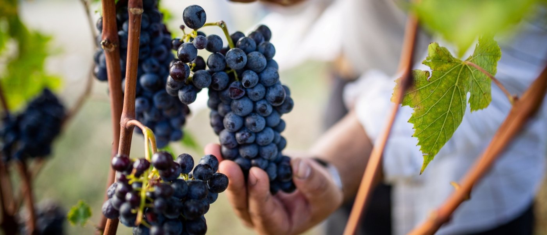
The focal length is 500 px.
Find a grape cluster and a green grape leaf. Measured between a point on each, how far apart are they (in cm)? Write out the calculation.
Grape cluster: pixel (237, 95), depth ≈ 42.0 cm
Green grape leaf: pixel (448, 93), depth ≈ 38.9 cm
Offset in the image plane ≈ 16.8 cm
Depth offset = 42.0 − 38.9 = 3.1 cm
Straight-line distance = √(offset in the image plane² + depth offset²) = √(16.8² + 3.1²) = 17.1 cm
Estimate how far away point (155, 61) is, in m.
0.439
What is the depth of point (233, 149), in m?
0.464
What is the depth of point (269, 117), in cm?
44.6
